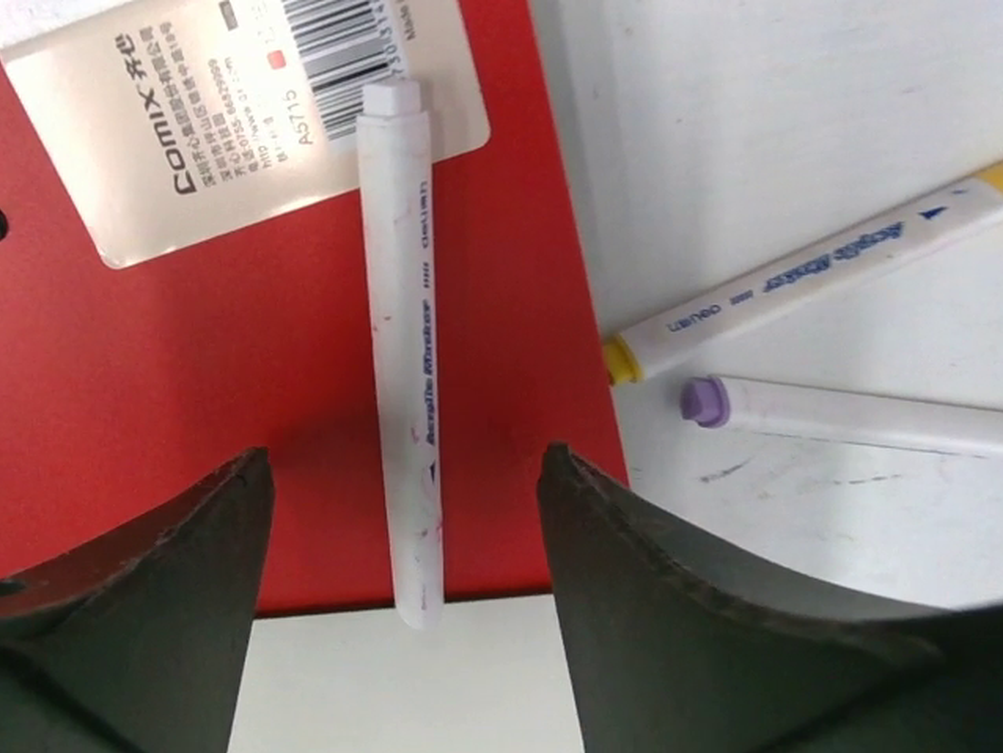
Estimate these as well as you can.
> Depth comparison between the desk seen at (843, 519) and the red folder: which is farther? Tell me briefly.
The desk lies farther out.
> Looking at the picture, what's the actual width of the white marker? Tell me briefly.
13 mm or so.
> Distance, the desk to the red folder seen at (57, 392)? Tell me briefly.
It's about 204 mm.
> How far from the camera would you say the white marker is? Tell me briefly.
136 mm from the camera.
